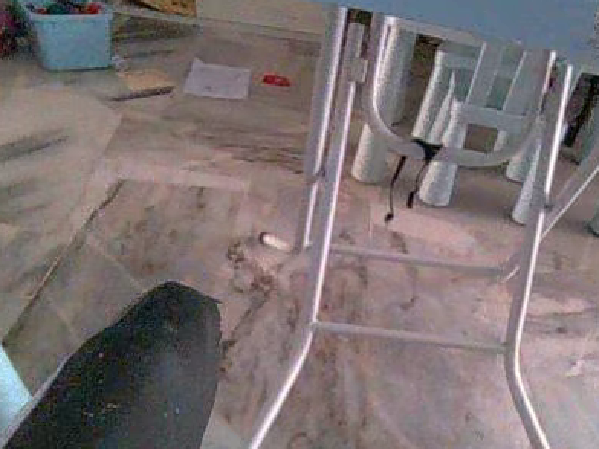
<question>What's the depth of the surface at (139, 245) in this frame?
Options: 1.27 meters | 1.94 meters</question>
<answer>1.27 meters</answer>
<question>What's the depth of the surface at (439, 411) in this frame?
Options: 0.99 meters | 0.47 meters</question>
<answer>0.99 meters</answer>
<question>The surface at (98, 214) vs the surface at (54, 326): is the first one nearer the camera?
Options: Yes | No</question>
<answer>No</answer>
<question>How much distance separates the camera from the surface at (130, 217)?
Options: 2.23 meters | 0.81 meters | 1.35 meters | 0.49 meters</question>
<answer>1.35 meters</answer>
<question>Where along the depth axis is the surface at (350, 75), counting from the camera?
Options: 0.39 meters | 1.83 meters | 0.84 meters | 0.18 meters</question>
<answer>0.84 meters</answer>
